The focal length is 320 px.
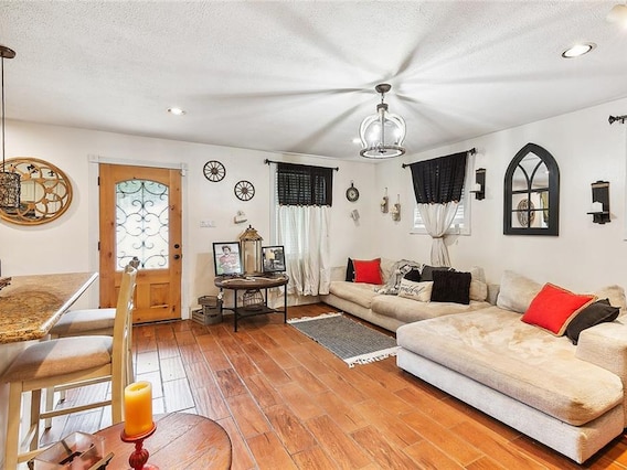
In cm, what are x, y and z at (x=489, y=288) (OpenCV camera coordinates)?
(215, 65, 388)

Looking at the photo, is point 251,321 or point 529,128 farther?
point 251,321

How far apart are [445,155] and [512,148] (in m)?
0.97

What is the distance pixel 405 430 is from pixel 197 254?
355cm

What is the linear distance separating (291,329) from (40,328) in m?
3.19

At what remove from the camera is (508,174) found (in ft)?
12.5

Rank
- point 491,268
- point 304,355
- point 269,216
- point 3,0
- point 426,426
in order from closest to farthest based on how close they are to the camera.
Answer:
point 3,0
point 426,426
point 304,355
point 491,268
point 269,216

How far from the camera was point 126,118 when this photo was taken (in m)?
3.58

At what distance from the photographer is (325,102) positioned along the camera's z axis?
3.07 m

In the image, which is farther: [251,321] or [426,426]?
[251,321]

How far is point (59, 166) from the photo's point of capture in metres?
3.88

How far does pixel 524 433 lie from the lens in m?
2.03

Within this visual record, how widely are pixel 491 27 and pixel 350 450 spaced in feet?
8.87

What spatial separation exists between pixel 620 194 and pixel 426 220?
216 centimetres

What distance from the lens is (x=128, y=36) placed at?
2044 millimetres

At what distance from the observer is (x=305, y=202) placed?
5307mm

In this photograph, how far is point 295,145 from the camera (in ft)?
15.5

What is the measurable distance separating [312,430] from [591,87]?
11.6 feet

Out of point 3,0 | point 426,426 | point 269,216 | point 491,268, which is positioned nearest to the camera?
point 3,0

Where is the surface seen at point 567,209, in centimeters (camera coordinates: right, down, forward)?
(265, -27, 329)

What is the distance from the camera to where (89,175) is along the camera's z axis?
4.04 meters

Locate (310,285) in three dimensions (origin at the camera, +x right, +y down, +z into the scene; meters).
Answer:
(-0.04, 0.83, 5.29)

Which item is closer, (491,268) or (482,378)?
(482,378)
